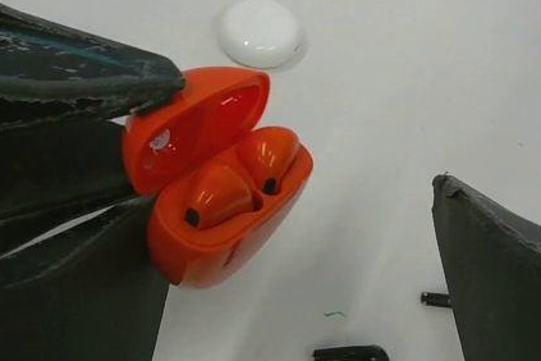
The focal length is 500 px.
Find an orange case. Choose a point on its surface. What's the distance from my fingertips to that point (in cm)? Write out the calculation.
Where the fingertips would meet: at (307, 185), depth ≈ 14.9 cm
Orange case: at (169, 142), depth ≈ 10.6 cm
Ahead = object depth − fingertip depth = 10.6 − 14.9 = -4.3 cm
Right of the fingertips ≈ -2.9 cm
Down from the fingertips ≈ -1.4 cm
Straight-line distance = √(ahead² + right² + down²) = √((-4.3)² + (-2.9)² + (-1.4)²) = 5.4 cm
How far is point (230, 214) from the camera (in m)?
0.11
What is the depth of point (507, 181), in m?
0.28
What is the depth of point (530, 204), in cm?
27.7
